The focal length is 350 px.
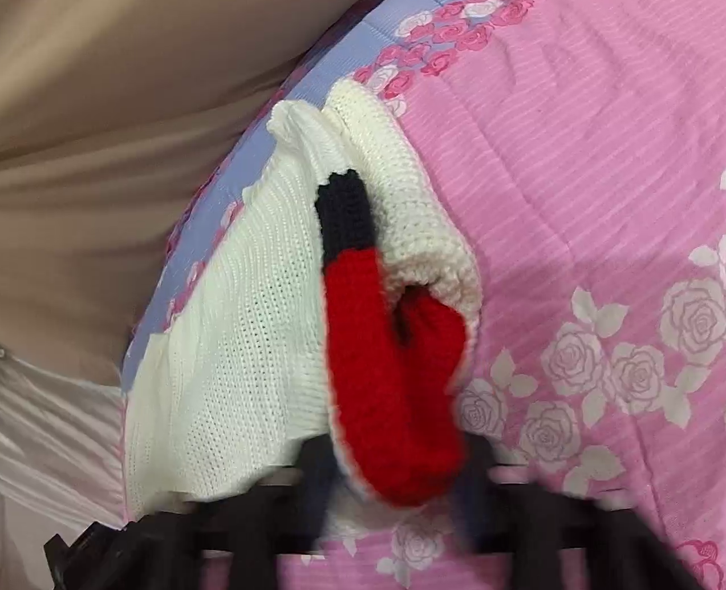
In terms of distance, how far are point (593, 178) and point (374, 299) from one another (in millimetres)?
93

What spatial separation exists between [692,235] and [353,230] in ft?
0.371

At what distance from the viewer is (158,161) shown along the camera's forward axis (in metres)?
0.486

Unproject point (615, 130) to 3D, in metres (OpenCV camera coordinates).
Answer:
(0.096, -0.067, 0.101)

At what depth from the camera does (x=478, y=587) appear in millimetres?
89

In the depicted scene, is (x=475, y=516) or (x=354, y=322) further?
(x=354, y=322)

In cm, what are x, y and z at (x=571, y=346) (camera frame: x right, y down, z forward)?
(6.6, 1.6, 9.8)

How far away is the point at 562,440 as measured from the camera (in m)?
0.090

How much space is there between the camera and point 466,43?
0.596ft

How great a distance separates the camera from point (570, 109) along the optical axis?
11.9cm

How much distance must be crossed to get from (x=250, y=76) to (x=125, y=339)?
0.666 meters

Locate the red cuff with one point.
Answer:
[386, 384]

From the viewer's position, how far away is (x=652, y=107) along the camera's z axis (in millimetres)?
90

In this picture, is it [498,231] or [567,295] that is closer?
[567,295]

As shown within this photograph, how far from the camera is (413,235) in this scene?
0.384 ft

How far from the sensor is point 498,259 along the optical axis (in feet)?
0.419

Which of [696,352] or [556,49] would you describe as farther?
[556,49]

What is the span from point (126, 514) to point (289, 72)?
90.0cm
